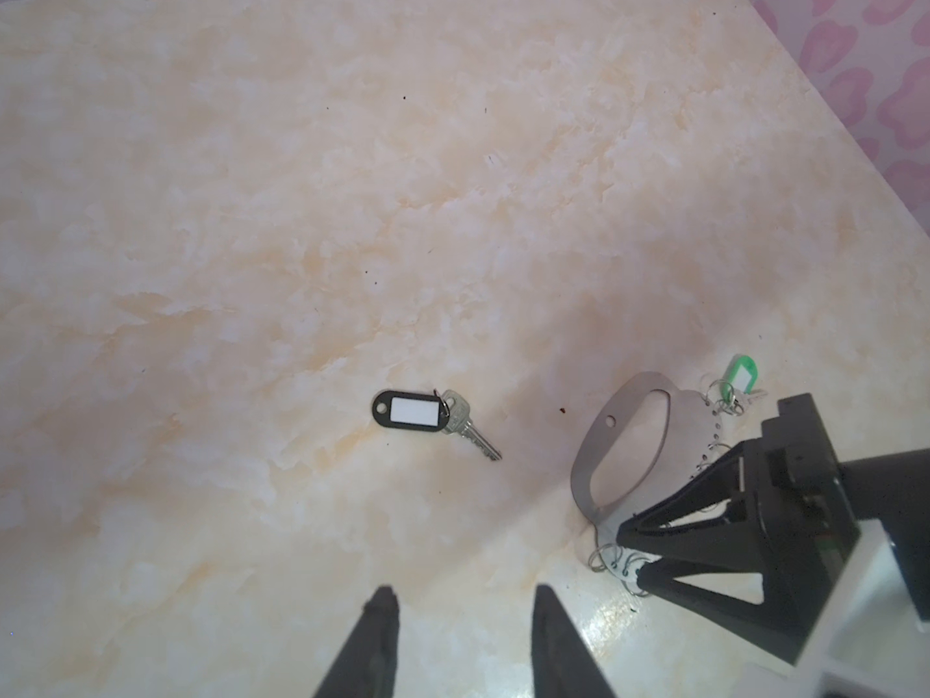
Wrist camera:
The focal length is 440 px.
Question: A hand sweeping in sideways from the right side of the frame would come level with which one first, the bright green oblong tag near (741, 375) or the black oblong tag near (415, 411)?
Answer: the bright green oblong tag

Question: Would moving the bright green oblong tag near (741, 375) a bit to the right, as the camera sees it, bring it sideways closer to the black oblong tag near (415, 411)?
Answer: no

